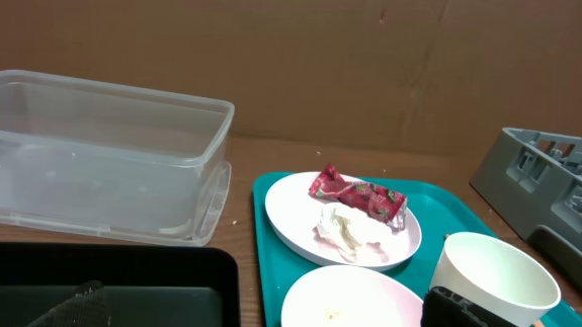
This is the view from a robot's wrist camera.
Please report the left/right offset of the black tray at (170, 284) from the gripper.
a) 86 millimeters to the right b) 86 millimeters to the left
b
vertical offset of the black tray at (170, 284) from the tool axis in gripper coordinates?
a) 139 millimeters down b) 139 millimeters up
a
